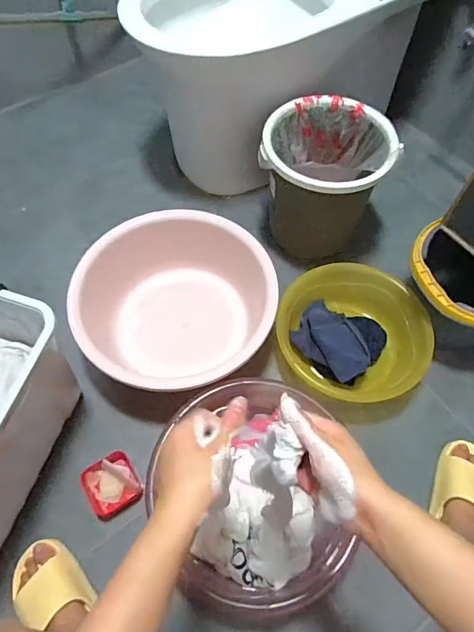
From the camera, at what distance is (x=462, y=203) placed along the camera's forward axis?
27.71 inches

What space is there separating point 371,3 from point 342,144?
0.258 meters

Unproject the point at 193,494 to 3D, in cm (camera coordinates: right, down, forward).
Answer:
(-3.7, 15.2, 36.2)

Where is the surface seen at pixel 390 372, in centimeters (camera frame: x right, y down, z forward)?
(29.7, 10.9, 82.6)

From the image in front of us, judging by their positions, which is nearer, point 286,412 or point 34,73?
point 286,412

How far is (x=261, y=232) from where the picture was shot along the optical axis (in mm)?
1030

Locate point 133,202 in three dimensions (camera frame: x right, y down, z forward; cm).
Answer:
(-26.6, -29.1, 109.4)

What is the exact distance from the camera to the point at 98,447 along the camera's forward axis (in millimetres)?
798

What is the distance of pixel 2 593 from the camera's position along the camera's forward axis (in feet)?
2.259

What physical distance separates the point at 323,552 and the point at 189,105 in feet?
2.891

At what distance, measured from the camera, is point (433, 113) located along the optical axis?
111.8 cm

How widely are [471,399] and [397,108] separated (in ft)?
2.605

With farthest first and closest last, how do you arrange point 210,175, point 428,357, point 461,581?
point 210,175, point 428,357, point 461,581

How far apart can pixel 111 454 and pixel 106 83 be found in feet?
3.683

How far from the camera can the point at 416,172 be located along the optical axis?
116.7cm

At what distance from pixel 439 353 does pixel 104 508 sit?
2.383 feet

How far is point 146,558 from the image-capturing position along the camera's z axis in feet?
1.084

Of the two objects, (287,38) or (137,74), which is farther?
(137,74)

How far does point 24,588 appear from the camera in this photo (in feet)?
2.143

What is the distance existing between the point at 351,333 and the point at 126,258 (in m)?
0.471

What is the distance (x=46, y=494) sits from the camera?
0.752 metres

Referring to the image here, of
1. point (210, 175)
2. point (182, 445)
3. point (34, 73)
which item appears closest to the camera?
point (182, 445)

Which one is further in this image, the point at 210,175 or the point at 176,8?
the point at 210,175
